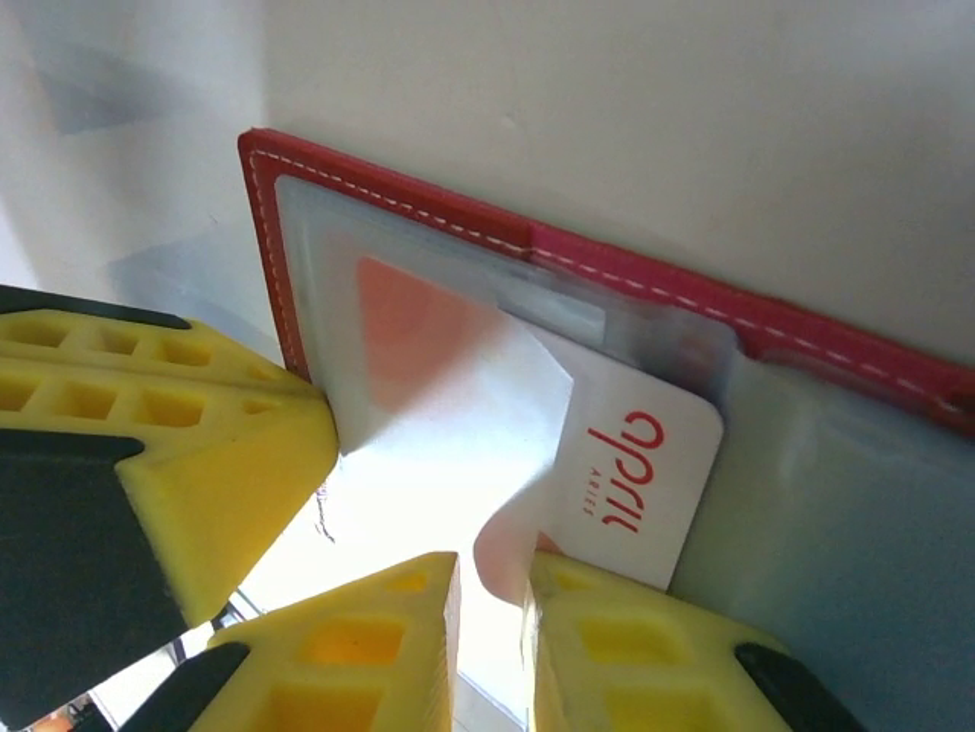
the card @ (646, 465) lateral position vs fingertips	right by 2 centimetres
Vertical gripper aim correction toward the card @ (646, 465) (wrist cam)	up
